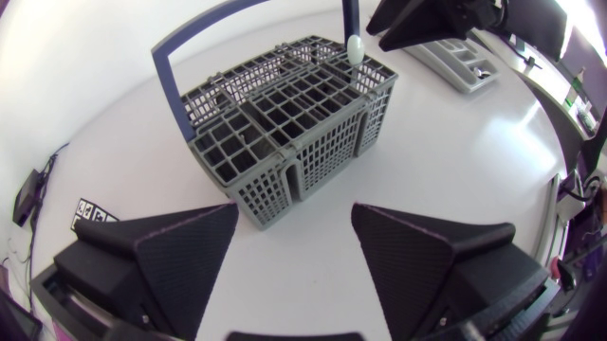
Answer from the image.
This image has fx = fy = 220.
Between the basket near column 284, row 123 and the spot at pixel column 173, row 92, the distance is 9.2 cm.
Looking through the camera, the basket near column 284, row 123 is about 17.5 cm away.
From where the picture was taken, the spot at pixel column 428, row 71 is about 41.3 cm away.
